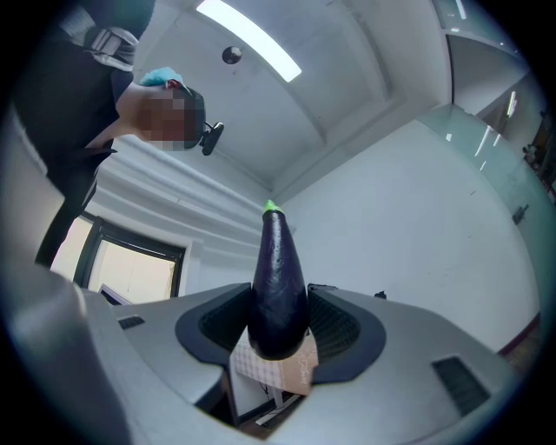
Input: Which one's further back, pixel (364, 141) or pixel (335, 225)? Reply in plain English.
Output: I'd go with pixel (364, 141).
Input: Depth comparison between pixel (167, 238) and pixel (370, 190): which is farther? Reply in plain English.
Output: My answer is pixel (370, 190).
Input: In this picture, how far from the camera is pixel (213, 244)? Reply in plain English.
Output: It's roughly 1289 mm from the lens.
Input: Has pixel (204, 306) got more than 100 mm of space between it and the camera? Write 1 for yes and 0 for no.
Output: 0
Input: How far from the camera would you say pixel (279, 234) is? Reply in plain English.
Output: It's roughly 130 mm from the lens.
